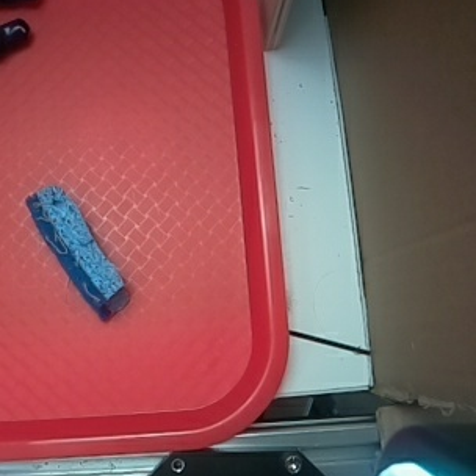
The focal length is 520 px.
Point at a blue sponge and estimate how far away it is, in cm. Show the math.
Location: (57, 218)
Endpoints: (61, 263), (94, 242)
Apparent size = √((94 - 61)² + (263 - 242)²) = 39 px
Physical size ≈ 2.1 cm
Distance from the camera = focal length × physical size / apparent size = 520 × 2.1 / 39 = 28.0 cm
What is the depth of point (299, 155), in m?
0.287
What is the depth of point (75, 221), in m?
0.272
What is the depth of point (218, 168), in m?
0.288
